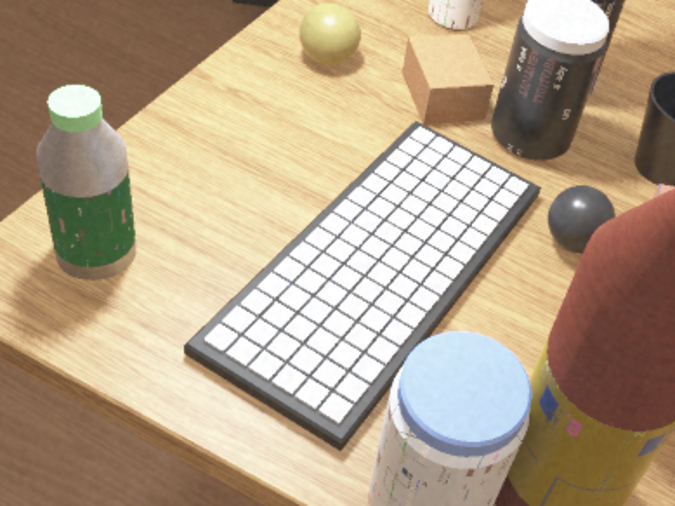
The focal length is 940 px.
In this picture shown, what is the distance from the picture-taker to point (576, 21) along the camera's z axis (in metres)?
0.75

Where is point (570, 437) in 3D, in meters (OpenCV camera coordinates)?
(0.128, 0.103, 0.514)

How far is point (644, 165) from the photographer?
2.727ft

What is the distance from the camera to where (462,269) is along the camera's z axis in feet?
2.41

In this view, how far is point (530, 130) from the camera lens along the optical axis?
810mm

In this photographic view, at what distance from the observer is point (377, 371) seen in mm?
666

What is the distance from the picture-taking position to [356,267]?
2.374ft

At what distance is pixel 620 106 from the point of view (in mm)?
904

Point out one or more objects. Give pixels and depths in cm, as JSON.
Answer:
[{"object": "keyboard", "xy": [365, 283], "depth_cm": 71.5}, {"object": "ball", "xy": [578, 215], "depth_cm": 73.3}]

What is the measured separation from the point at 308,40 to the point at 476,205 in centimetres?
22.8

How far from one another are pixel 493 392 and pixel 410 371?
47 millimetres

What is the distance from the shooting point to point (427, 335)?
0.70 metres

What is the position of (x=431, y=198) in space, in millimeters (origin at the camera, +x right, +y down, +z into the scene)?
(77, -45, 777)
